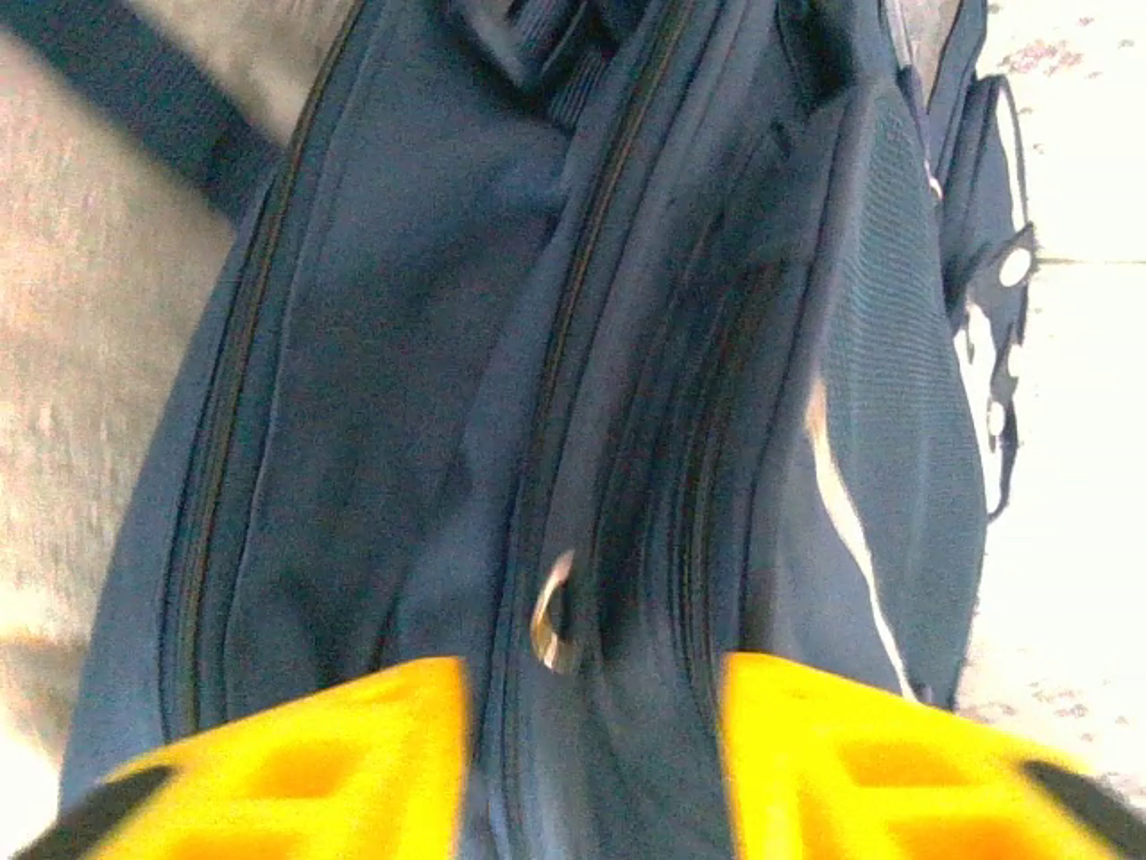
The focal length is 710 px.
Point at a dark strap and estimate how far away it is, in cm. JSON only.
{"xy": [97, 43], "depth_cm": 14.4}
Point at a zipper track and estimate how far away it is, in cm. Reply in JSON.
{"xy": [221, 416], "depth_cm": 11.7}
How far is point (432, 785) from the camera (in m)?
0.08
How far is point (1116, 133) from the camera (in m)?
0.50
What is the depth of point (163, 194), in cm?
15.7
